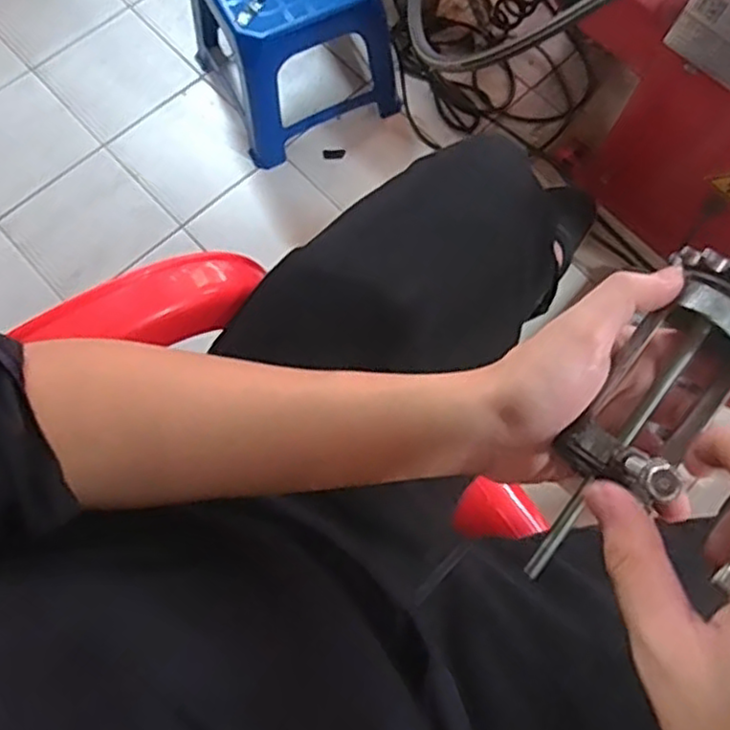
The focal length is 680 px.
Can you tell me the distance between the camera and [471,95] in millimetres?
1134

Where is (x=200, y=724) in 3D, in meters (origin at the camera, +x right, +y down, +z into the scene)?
(-0.059, 0.129, 0.272)

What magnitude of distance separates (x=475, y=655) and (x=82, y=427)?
26.4 centimetres

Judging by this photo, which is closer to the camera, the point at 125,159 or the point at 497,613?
the point at 497,613

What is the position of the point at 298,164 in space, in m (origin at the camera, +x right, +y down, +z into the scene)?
(-0.112, -0.340, 1.123)

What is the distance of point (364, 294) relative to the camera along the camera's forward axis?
0.438 m

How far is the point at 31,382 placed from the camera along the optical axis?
12.20 inches

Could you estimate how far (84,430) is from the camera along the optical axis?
1.018 feet

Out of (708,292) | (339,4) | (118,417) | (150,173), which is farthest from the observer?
(150,173)

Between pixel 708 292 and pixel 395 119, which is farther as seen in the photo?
pixel 395 119

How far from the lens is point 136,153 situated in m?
1.137

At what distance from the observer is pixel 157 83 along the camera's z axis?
1.156 metres

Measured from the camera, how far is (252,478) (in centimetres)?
32.7

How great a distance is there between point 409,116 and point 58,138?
23.20 inches

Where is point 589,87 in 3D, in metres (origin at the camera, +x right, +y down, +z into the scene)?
(0.406, -0.500, 1.157)

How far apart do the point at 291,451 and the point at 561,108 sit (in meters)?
1.042

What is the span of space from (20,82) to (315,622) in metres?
1.148

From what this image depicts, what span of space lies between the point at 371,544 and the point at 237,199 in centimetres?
80.2

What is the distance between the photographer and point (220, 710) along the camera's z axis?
0.283 m

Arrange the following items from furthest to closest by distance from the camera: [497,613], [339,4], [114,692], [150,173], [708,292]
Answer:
[150,173] > [339,4] > [497,613] > [708,292] > [114,692]

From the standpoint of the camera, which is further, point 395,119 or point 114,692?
point 395,119

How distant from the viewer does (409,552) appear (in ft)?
1.440

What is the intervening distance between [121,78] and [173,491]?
3.436ft
